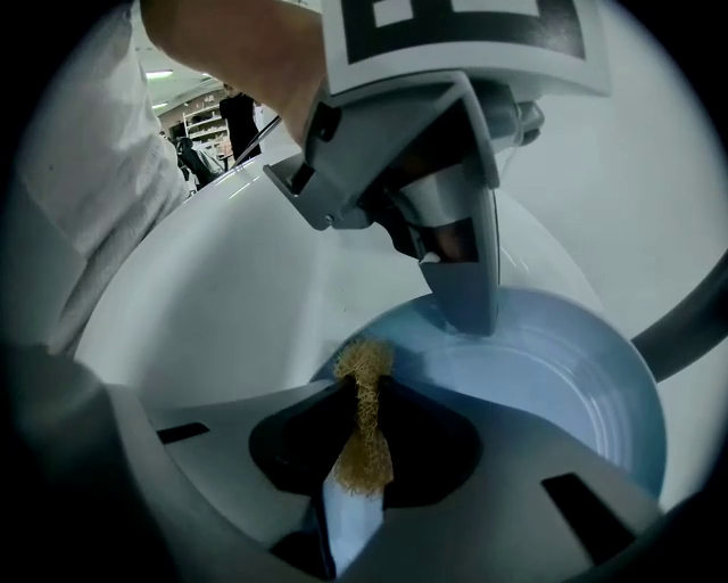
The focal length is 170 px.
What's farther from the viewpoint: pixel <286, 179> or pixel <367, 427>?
Probably pixel <286, 179>.

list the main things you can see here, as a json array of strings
["blue dish", "tan scrubber", "white basin", "gripper jaws", "second grey gripper", "black and white marker", "person's arm", "dark curved bar"]

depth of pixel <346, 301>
Close to 197 mm.

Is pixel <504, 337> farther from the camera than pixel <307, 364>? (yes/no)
No.

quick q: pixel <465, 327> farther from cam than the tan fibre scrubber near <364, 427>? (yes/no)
Yes.

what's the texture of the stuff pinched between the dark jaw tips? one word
fibrous

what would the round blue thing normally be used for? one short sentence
it's normally used for holding or serving food.

